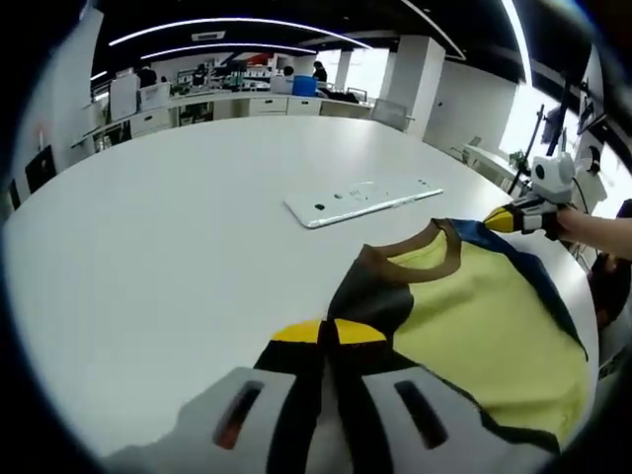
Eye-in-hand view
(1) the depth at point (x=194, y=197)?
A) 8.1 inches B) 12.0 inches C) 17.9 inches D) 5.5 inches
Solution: A) 8.1 inches
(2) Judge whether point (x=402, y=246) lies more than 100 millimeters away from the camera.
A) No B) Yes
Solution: B) Yes
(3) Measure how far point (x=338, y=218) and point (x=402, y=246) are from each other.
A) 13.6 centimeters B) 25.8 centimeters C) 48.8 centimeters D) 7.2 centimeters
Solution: D) 7.2 centimeters
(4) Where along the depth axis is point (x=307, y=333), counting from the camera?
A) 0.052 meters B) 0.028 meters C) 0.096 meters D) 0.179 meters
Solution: C) 0.096 meters
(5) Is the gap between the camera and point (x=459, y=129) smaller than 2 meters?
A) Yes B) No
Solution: B) No
